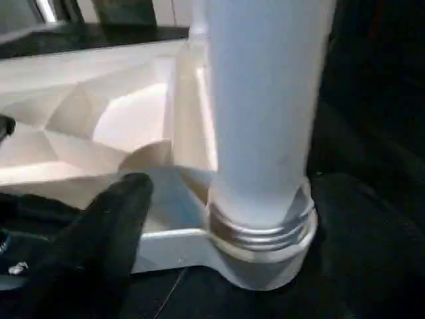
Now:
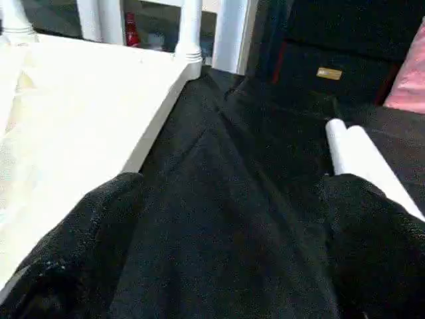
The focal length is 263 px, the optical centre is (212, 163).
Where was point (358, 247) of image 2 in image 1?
on the gripper
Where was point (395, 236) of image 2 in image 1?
on the gripper
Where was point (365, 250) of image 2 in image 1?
on the gripper
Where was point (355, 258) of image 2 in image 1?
on the gripper
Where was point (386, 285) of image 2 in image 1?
on the gripper
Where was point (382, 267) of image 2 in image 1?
on the gripper
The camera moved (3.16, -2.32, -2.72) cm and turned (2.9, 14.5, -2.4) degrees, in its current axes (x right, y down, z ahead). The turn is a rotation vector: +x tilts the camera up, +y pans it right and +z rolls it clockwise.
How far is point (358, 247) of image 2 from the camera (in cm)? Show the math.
In image 1: it moves with the camera, so can't triangulate
Depth by eye ~ 7.5 cm
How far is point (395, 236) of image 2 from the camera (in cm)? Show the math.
In image 1: it moves with the camera, so can't triangulate
Depth by eye ~ 6.6 cm
